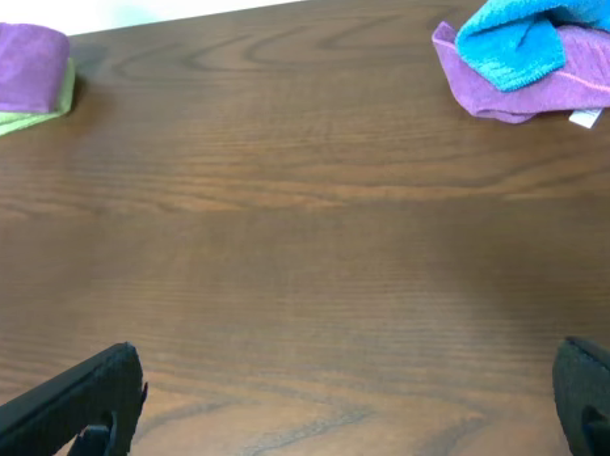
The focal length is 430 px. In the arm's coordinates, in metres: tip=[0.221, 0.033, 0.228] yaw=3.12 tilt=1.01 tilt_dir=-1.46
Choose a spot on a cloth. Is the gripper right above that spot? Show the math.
Cloth: at (509, 45)
Spot straight below the gripper: (410, 452)
Error right in the picture ≈ 0.117 m
Error up in the picture ≈ 0.311 m
Picture right, in the arm's axes = (cos(yaw), sin(yaw)) = (cos(3.12), sin(3.12)) = (-1.000, 0.022)
Picture up, in the arm's axes = (-sin(yaw), cos(yaw)) = (-0.022, -1.000)
Move = error right * picture right + error up * picture up = 0.117 * (-1.000, 0.022) + 0.311 * (-0.022, -1.000) = (-0.124, -0.308) m
Goal = tip + move = (0.221, 0.033) + (-0.124, -0.308) = (0.097, -0.275) m
Length of the move = sqrt((-0.124)^2 + (-0.308)^2) = 0.332 m
Lined up (within 0.02 m)? 0.332 >= 0.02, so no
